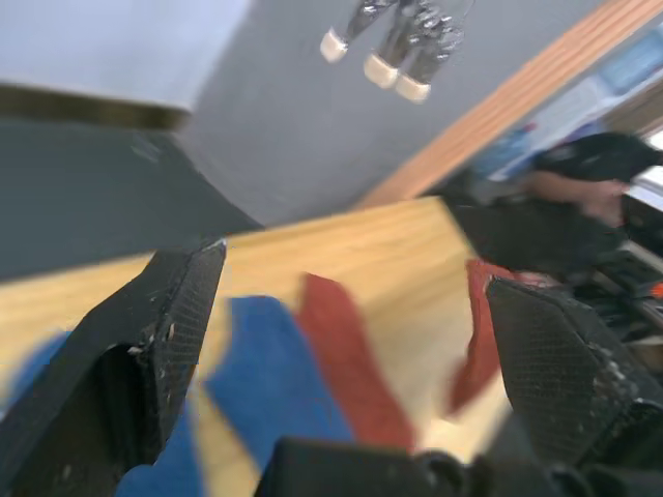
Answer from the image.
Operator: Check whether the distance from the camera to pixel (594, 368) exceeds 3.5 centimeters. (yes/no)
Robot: yes
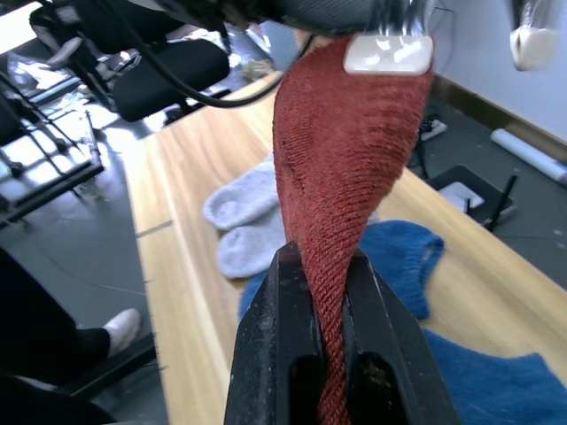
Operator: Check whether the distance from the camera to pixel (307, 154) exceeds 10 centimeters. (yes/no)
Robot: no
